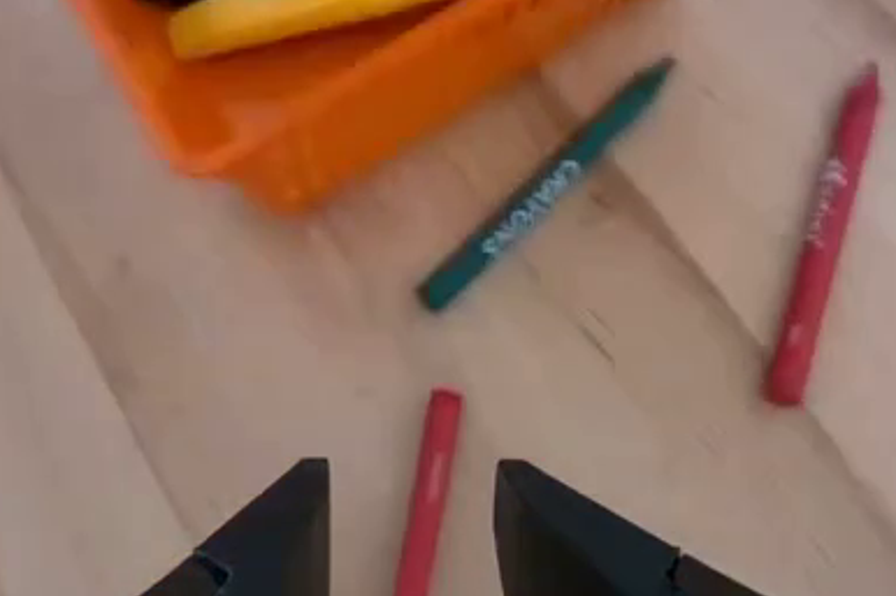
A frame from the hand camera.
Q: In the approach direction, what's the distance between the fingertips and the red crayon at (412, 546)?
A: 5.0 centimetres
